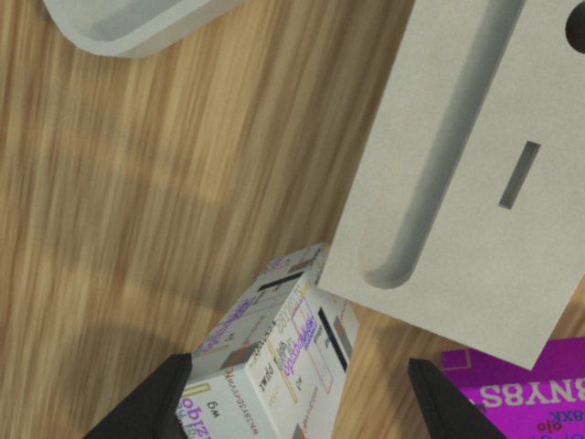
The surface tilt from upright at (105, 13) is 90°.
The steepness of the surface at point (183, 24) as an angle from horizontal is 90°.
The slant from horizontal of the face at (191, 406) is 0°.
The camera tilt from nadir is 21°.
